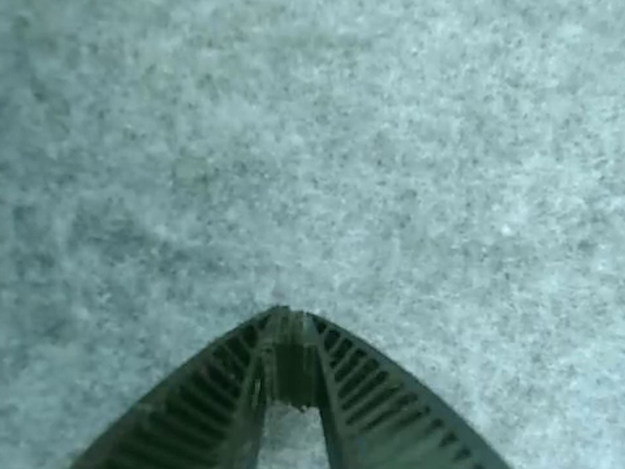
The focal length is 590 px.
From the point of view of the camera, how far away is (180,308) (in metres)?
0.126

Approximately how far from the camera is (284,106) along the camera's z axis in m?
0.128

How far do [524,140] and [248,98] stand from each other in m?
0.063

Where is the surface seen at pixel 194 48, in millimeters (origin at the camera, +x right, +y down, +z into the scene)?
(-25, -40, 126)

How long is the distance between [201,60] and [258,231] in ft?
0.127

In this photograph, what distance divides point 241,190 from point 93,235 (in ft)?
0.104

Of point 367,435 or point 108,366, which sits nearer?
point 367,435

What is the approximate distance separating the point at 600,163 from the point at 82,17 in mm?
119

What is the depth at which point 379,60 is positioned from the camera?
0.130 meters

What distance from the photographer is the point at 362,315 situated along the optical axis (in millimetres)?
129

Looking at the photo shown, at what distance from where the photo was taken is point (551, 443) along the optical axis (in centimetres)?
13.2

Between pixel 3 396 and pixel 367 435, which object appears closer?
pixel 367 435

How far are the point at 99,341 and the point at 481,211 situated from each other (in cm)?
8.7

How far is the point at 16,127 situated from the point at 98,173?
0.062 feet

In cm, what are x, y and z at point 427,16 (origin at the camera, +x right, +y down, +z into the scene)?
(2.6, -4.9, 13.0)

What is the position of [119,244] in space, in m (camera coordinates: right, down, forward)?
(-0.040, 0.002, 0.125)

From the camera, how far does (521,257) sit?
13.2 centimetres

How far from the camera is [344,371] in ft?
0.339

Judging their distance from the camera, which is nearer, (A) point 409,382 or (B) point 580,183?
(A) point 409,382

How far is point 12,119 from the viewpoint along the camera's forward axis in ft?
0.403

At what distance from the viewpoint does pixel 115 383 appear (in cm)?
12.4
